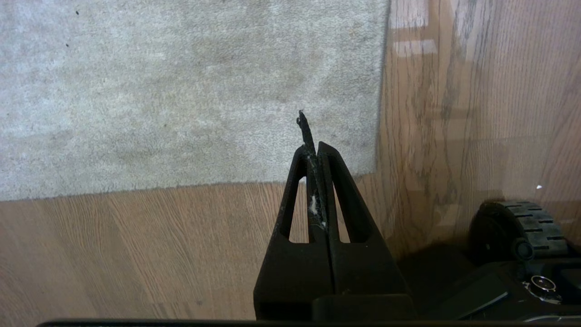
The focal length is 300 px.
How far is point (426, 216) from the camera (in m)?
0.535
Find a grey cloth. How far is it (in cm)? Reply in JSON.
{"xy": [156, 89], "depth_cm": 43.8}
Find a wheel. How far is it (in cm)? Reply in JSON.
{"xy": [507, 221], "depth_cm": 44.3}
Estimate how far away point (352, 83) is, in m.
0.421
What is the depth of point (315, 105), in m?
0.434
